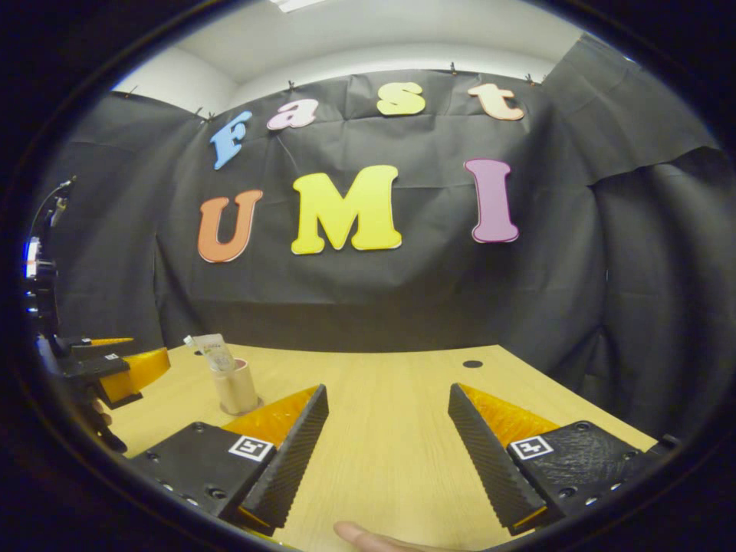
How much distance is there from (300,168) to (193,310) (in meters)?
0.762

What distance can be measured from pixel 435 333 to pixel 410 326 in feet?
0.264

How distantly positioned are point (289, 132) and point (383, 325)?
3.032ft

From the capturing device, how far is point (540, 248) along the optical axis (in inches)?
24.14

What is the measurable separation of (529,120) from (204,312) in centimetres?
155.5

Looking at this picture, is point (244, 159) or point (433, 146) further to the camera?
point (244, 159)

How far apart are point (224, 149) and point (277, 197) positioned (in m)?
0.535

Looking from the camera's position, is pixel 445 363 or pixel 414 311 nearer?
pixel 445 363

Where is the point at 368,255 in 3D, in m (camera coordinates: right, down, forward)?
(0.001, -0.069, 0.726)

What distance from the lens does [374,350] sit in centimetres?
73.6

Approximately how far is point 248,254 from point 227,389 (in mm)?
568

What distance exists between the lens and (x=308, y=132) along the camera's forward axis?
2.605 ft

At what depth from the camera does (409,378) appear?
1.710 ft

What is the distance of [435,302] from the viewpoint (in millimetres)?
690

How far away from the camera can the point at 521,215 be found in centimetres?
62.2

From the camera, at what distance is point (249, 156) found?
83.7 cm

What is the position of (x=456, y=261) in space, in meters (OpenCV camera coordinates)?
(0.253, -0.047, 0.668)

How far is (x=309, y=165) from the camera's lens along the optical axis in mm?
781

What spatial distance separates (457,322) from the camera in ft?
2.249

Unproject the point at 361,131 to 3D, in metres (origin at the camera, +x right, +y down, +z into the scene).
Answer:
(-0.038, -0.617, 0.774)
